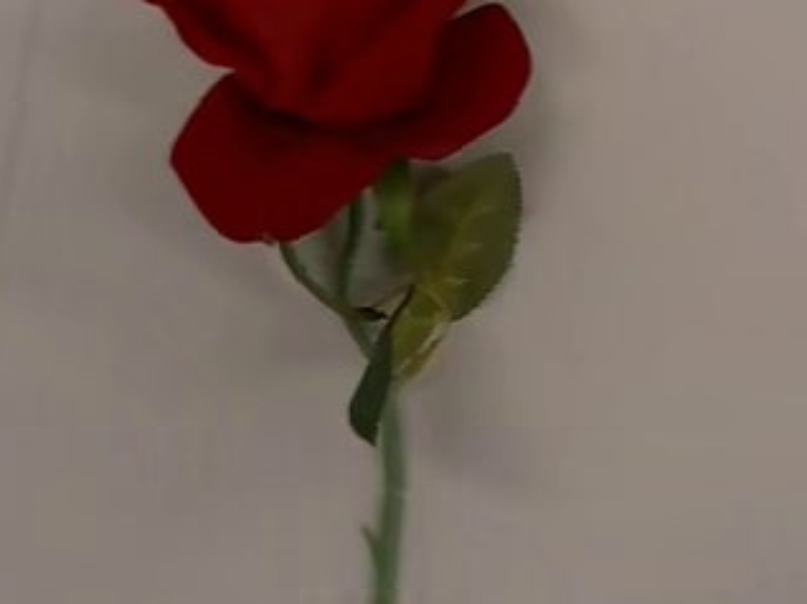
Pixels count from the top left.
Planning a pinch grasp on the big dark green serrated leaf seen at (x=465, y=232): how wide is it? 1.1 inches.
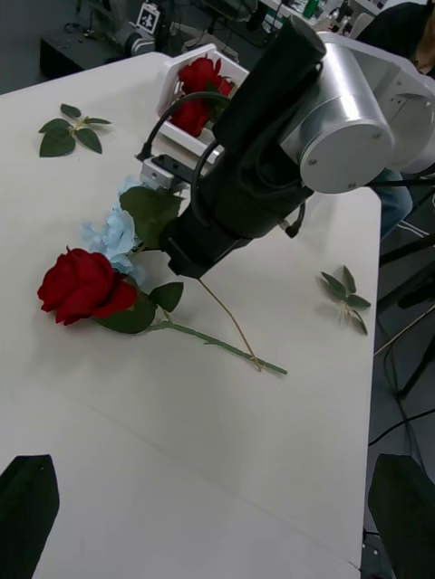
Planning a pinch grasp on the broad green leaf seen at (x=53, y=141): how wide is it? 2.0 inches.
